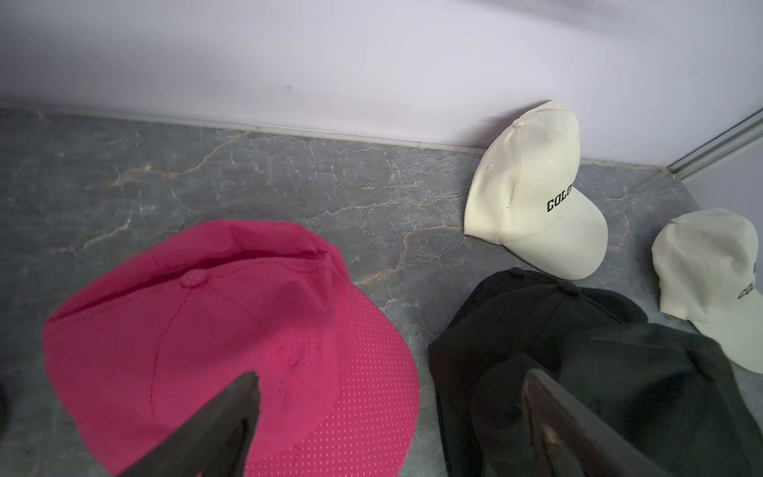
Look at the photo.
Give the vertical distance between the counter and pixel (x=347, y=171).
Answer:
Relative to the counter, the height of pixel (x=347, y=171) is 0 millimeters.
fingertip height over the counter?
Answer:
To bring its tips level with the counter, the hand must descend 167 millimeters.
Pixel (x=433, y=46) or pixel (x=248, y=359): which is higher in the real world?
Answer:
The one that's higher is pixel (x=433, y=46).
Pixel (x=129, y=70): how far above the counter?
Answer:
Pixel (x=129, y=70) is 31 millimeters above the counter.
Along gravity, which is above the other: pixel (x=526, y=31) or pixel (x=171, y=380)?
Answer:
Of pixel (x=526, y=31) and pixel (x=171, y=380), pixel (x=526, y=31) is higher.
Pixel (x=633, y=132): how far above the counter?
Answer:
Pixel (x=633, y=132) is 48 millimeters above the counter.
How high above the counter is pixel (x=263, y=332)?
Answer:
Relative to the counter, the height of pixel (x=263, y=332) is 58 millimeters.
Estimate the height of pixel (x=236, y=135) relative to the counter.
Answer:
Measured up from the counter, pixel (x=236, y=135) is at 0 millimeters.
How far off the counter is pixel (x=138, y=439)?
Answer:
Relative to the counter, the height of pixel (x=138, y=439) is 39 millimeters.
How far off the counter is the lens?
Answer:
The lens's height over the counter is 272 millimeters.
